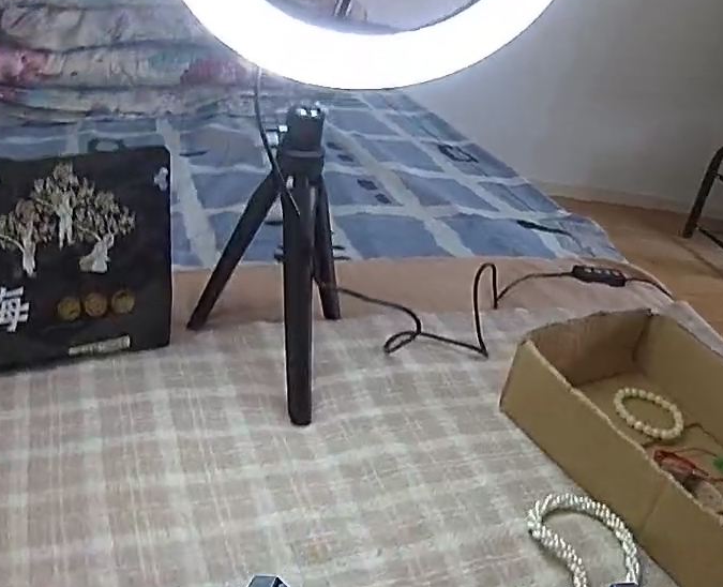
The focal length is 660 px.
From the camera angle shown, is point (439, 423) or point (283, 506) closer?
point (283, 506)

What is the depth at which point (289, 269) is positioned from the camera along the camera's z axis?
0.429m

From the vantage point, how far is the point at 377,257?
0.694 m

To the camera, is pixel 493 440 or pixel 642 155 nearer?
pixel 493 440

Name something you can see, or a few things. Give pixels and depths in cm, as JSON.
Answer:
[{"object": "cardboard box", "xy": [695, 539], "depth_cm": 32.1}]

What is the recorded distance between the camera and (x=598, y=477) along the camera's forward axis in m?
0.388

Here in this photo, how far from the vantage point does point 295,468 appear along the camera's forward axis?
387 millimetres

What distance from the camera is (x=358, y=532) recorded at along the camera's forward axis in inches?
13.72

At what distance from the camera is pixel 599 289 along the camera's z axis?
68.4 cm

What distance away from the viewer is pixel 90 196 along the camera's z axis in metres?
0.415

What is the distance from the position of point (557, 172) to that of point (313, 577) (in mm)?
1885

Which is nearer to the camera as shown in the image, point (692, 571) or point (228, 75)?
point (692, 571)

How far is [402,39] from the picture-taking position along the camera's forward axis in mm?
384

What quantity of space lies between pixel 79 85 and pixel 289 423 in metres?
0.824

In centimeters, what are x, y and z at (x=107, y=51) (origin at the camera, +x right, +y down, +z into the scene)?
(-41.8, -41.1, 98.4)

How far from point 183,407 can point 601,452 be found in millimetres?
271

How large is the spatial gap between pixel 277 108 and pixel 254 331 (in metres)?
0.747

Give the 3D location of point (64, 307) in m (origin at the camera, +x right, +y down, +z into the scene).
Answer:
(-0.205, 0.002, 0.426)
